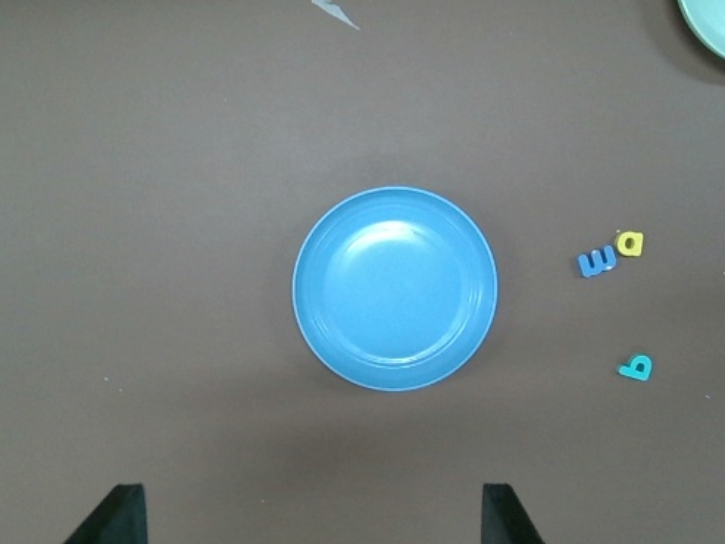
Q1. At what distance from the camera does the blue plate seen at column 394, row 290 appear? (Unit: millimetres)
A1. 565mm

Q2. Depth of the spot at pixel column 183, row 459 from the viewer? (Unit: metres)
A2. 0.574m

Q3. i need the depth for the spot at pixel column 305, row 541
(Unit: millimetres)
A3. 583mm

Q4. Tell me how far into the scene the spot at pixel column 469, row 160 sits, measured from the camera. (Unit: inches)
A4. 22.5in

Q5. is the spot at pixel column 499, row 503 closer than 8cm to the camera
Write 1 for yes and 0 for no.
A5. 0

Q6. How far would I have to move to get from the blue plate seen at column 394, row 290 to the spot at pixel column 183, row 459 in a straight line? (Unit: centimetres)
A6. 27.6cm

